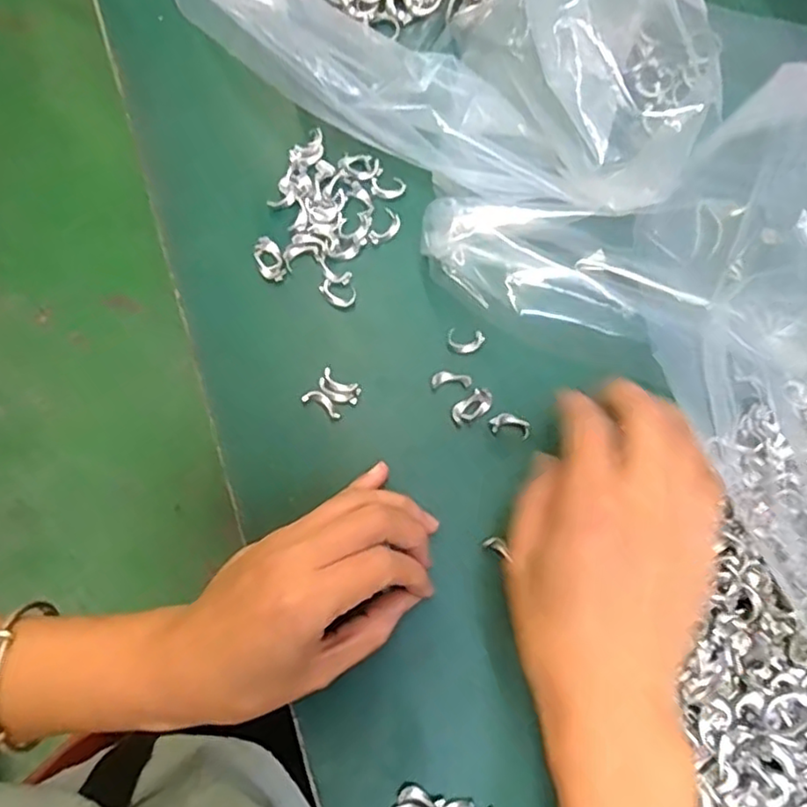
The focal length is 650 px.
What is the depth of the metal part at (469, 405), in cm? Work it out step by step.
Edge pixels: (453, 423), (490, 392)
True size ~ 2.4 cm
Size in pixels = sqrt((490 - 453)**2 + (423 - 392)**2) = 48 px
Distance = focal length * true size / size in pixels = 650 * 2.4 / 48 = 32.5 cm
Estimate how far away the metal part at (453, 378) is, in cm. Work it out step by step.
Edge pixels: (430, 380), (472, 379)
True size ~ 2.1 cm
Size in pixels = sqrt((472 - 430)**2 + (380 - 379)**2) = 42 px
Distance = focal length * true size / size in pixels = 650 * 2.1 / 42 = 32.5 cm
